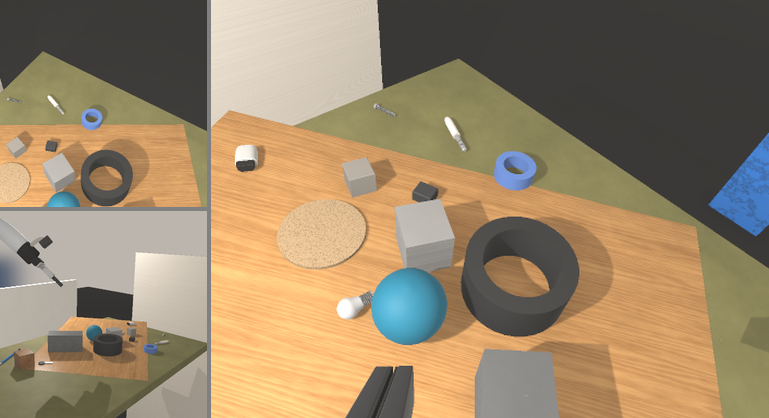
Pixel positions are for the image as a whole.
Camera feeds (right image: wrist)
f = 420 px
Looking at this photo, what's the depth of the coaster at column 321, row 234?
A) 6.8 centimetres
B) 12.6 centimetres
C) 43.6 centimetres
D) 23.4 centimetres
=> C
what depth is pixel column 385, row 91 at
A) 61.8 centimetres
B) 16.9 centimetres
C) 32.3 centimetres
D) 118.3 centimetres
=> A
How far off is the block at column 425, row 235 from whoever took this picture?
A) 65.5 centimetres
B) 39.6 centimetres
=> B
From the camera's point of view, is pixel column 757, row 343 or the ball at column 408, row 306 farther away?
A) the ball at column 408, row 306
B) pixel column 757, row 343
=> B
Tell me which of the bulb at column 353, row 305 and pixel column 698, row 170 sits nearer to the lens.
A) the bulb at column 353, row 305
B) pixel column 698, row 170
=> A
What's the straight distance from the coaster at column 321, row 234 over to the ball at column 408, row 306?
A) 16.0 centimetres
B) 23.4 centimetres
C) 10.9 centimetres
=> A
